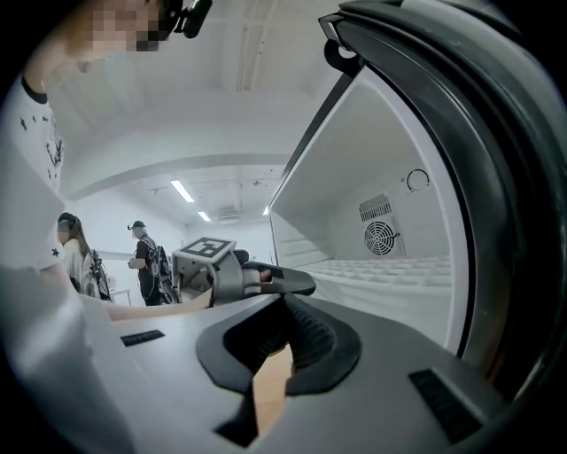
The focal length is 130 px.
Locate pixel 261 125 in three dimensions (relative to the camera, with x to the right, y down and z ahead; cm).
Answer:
(-28.1, -125.9, 142.8)

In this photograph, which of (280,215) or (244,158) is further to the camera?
(244,158)

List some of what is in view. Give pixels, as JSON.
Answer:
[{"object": "shelf", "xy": [390, 265]}]

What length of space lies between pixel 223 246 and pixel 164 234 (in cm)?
488.6

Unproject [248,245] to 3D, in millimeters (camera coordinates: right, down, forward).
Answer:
(-1312, 695, 4775)

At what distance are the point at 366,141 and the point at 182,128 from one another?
6.369 ft

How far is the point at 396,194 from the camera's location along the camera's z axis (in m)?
0.23

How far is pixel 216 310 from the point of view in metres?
0.07

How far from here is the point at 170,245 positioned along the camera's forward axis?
3.61 metres

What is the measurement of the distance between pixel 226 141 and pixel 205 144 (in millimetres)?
226

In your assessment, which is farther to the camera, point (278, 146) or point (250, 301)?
point (278, 146)

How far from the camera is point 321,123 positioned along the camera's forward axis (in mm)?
132

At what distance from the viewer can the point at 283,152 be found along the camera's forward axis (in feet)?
4.74

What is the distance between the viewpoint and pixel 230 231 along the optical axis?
4.77m

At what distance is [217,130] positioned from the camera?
49.26 inches

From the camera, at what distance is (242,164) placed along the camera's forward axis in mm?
1444

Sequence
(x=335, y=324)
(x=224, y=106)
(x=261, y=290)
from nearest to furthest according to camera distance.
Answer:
(x=335, y=324) → (x=261, y=290) → (x=224, y=106)

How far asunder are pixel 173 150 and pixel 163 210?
344.0 cm
